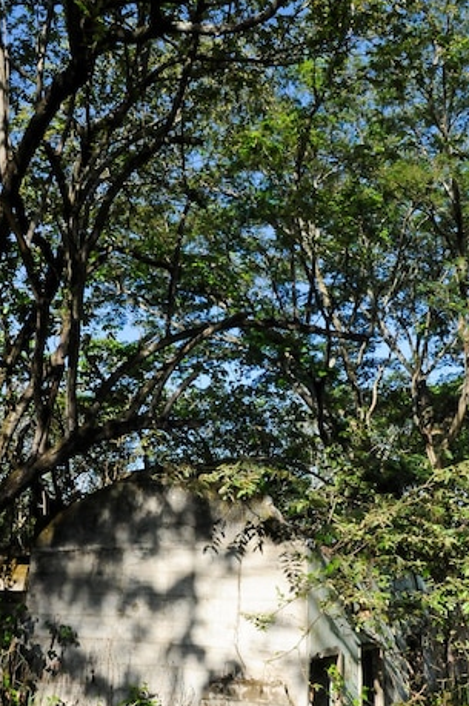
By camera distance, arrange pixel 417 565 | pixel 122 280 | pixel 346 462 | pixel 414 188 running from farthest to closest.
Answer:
pixel 122 280
pixel 414 188
pixel 346 462
pixel 417 565

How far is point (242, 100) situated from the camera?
13542mm

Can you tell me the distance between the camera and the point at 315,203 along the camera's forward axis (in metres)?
12.9

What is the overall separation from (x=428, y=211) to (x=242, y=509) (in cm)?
743

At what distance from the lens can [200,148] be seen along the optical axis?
13.3m

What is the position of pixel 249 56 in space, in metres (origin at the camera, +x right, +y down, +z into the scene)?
(0.24, -4.55, 11.74)

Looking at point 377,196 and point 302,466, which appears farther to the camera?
point 377,196

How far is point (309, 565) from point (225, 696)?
6.43 ft

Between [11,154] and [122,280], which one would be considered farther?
[122,280]

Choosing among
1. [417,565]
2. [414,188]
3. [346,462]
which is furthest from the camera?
[414,188]

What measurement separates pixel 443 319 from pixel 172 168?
6.29 meters

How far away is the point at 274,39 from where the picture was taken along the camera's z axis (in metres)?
10.2

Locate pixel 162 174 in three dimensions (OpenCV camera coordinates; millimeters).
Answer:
(-1251, -3089, 13205)

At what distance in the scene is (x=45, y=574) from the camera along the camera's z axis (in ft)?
34.5

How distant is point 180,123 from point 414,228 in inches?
211

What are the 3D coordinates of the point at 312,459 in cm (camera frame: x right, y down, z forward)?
(149, 201, 1401)

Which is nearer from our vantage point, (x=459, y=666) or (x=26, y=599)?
(x=26, y=599)

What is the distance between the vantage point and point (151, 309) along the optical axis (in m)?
15.1

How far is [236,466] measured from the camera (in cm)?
875

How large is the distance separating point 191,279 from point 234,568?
22.2 ft

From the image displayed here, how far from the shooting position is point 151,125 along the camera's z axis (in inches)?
441

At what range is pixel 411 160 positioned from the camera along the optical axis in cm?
1312

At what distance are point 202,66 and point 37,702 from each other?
8.44 meters
